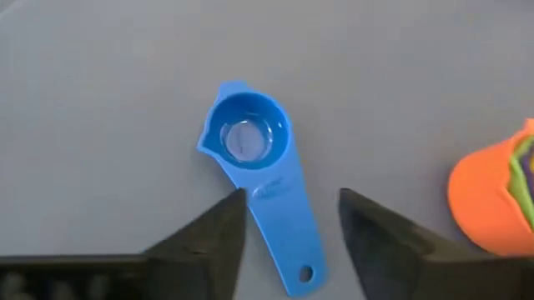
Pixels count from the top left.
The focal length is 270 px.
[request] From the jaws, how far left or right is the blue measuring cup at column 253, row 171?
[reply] Left 2 centimetres
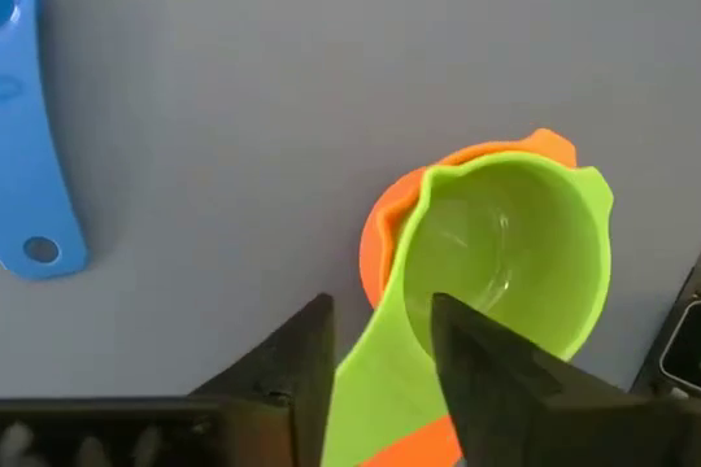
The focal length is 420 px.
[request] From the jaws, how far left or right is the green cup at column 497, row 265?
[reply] Right 5 centimetres
